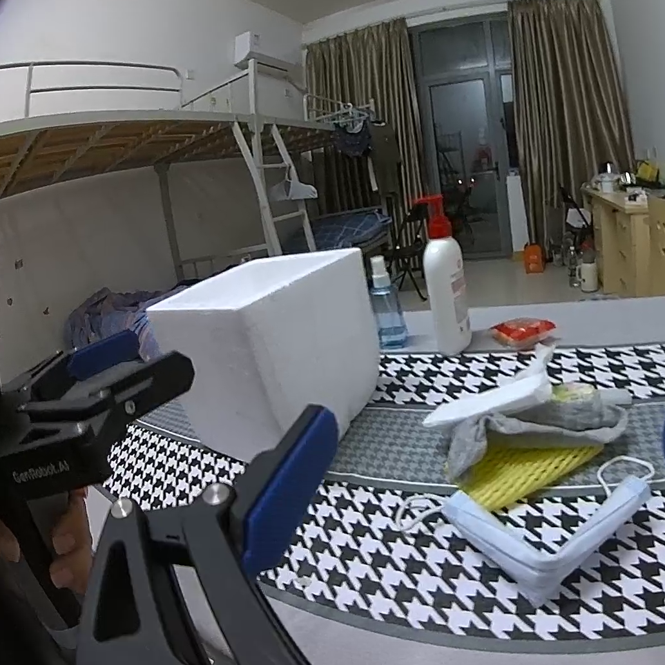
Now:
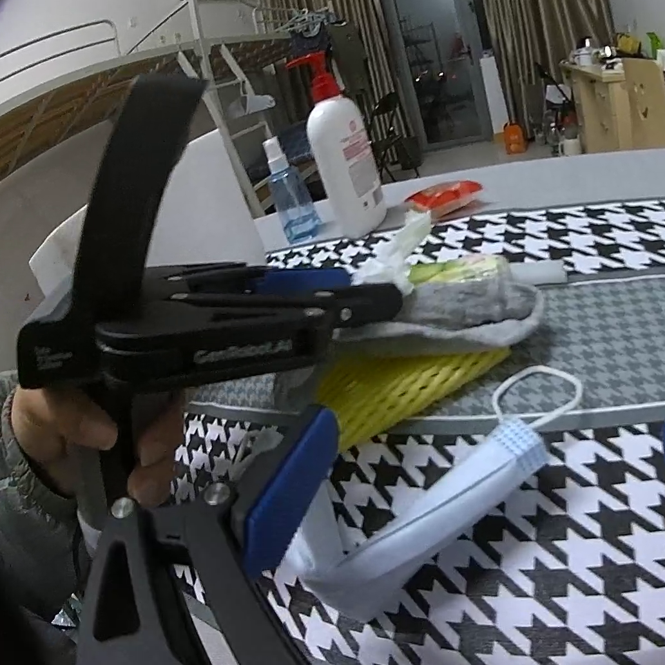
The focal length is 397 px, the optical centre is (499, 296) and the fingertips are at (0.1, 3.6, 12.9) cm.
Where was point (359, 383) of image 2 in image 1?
[510, 464]
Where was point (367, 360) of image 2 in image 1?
[516, 449]
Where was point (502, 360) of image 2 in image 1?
[599, 453]
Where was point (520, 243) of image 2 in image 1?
[591, 374]
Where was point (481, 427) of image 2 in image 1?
[592, 491]
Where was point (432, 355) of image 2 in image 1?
[560, 447]
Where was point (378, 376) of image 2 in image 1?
[523, 460]
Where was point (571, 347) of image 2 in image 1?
[640, 445]
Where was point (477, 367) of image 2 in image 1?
[586, 456]
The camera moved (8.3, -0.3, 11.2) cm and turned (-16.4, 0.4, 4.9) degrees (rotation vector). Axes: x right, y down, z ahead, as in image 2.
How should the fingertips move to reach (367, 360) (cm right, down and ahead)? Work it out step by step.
In image 1: (516, 449)
Lens distortion: small
With the camera's turn undone = (516, 449) rotated by (16.4, -0.4, -4.9) degrees = (520, 327)
Shift in x = 520 - 367 = 153 px
Pixels from centre = 520 - 499 = 21 px
Depth = (focal length * move right - pixels from centre * move ahead) / shift = (397 * 8.3 - 21 * 11.2) / 153 = (3295.1 - 235.2) / 153 = 3059.9 / 153 = 20.0 cm
Right of the camera ≈ -7.0 cm
Down from the camera ≈ 3.4 cm
From the fingertips = (right, down, depth) - fingertips = (-7.0, 3.4, 20.0) - (0.1, 3.6, 12.9) = (-7.1, -0.2, 7.1) cm
Would the fingertips close on that exact spot? no
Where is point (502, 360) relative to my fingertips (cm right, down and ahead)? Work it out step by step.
In image 1: (599, 453)
Lens distortion: too large to triangulate
Depth ≈ 21.2 cm
Right of the camera = (x - centre x) * depth / focal length = (502 - 499) * 21.2 / 397 = 0.2 cm
Down from the camera = (y - centre y) * depth / focal length = (360 - 296) * 21.2 / 397 = 3.4 cm
From the fingertips = (right, down, depth) - fingertips = (0.2, 3.4, 21.2) - (0.1, 3.6, 12.9) = (0.1, -0.2, 8.3) cm
Would the fingertips close on that exact spot? no
